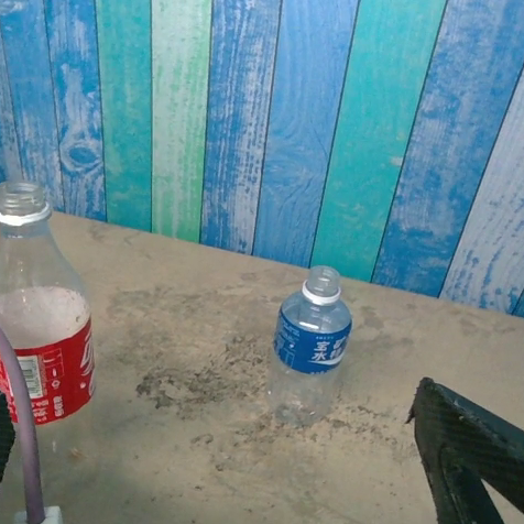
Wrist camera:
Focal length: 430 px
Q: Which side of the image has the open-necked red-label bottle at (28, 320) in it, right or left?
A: left
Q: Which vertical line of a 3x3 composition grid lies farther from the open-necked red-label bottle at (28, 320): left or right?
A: right
